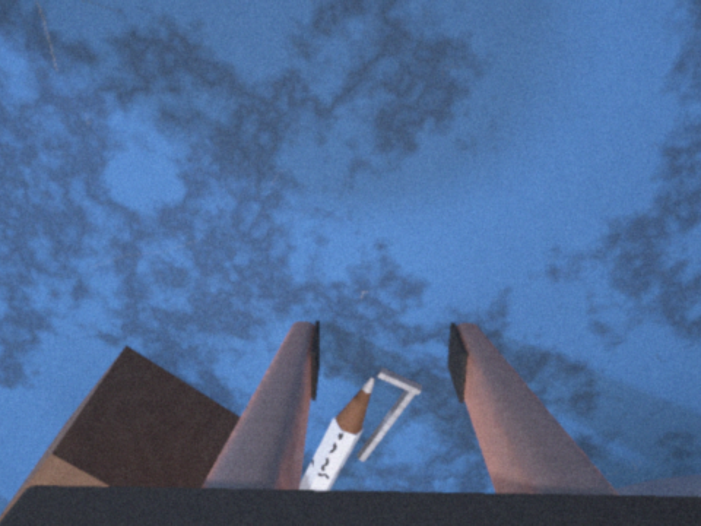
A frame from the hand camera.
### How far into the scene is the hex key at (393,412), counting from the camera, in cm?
~17.5 cm

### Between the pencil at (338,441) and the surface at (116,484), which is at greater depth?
The pencil at (338,441)

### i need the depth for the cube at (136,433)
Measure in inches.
~6.0 in

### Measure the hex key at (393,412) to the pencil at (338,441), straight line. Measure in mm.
~20 mm

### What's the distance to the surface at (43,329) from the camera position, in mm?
~171 mm

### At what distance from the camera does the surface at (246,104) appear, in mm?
~135 mm

